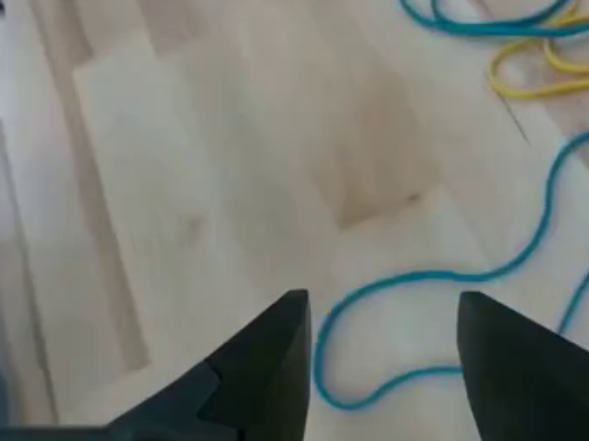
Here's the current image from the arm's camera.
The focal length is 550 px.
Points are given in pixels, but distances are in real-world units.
**Straight-line distance, the point at (241, 431) to the point at (364, 418)? A rough figure will do. Use a full sentence.**
From the point at (241, 431) to the point at (364, 418) it is 14cm.

**Farther one, the point at (269, 163) or the point at (364, 418)? Use a full sentence.**
Comparing the point at (269, 163) with the point at (364, 418), the object at greater depth is the point at (269, 163).

**From the camera's point of view, is the point at (416, 116) or the point at (241, 431) farther away? Use a full sentence.**
Between the point at (241, 431) and the point at (416, 116), the object deeper in the scene is the point at (416, 116).

**What's the distance from my viewpoint to the point at (38, 401)? A rough figure will do. Tell me briefly.**
Measured from the camera, the point at (38, 401) is 23cm away.

**Estimate the distance from the camera to the point at (17, 413). A rough figure will do. Use a full sentence.**
The image puts the point at (17, 413) at a depth of 23cm.

**How far into the scene is the point at (97, 209), counting from the camera? A rough figure will do. Use a full sentence.**
The camera sees the point at (97, 209) at a depth of 25cm.

**Please give distance of the point at (97, 209) from the point at (416, 116). A rough figure will do. Use a full sentence.**
The segment joining the point at (97, 209) and the point at (416, 116) has a length of 14cm.

**how far is it the point at (38, 401) to the point at (17, 413)
A rough figure will do. Use a full sentence.**
The segment joining the point at (38, 401) and the point at (17, 413) has a length of 1cm.

